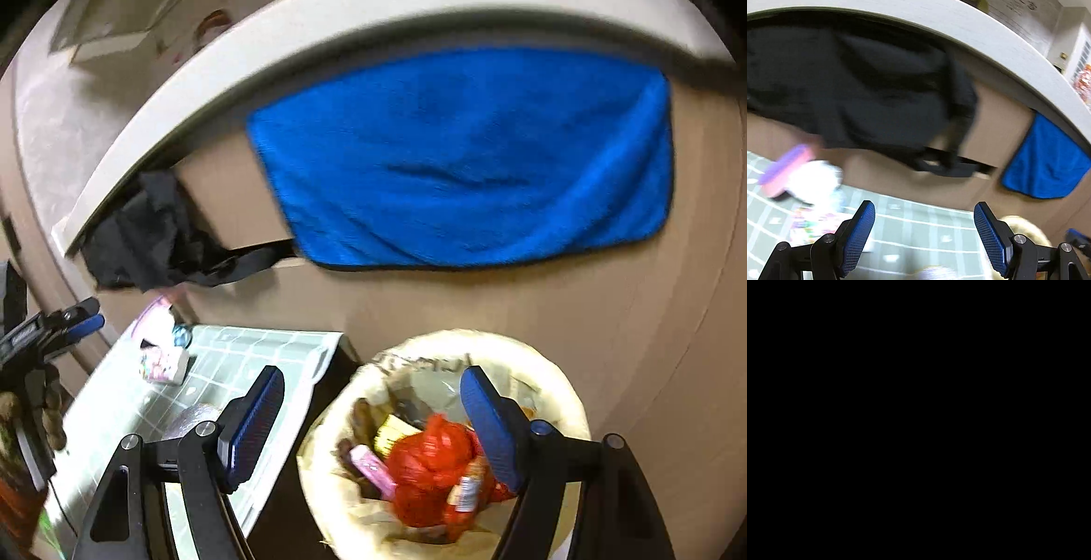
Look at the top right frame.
What depth would a depth sensor at the camera report for the colourful wrapper @ column 816, row 223? Tell me briefly.
The camera is 0.210 m from the colourful wrapper @ column 816, row 223.
What's the camera's distance to the black cloth @ column 838, row 84? Tell me briefly.
It's about 0.206 m away.
depth from camera for the spot at column 1012, row 92
Tell me briefly.
Around 0.237 m.
Between the spot at column 966, row 268 and the spot at column 1022, row 58, which is at greater depth? Tell me briefly.
Looks like the spot at column 966, row 268.
How far from the camera would you say the spot at column 871, row 66 is? Tell me briefly.
Looks like 0.202 m.
Less than 0.09 m between the lens and the spot at column 873, row 279? Yes or no?
No.
What is the true 3D distance from the spot at column 873, row 279 to the spot at column 871, row 66? Tell me briefly.
Best guess: 0.281 m.
Now determine: the spot at column 815, row 50 or the spot at column 945, row 133, which is farther from the camera? Tell me briefly.
My answer is the spot at column 945, row 133.
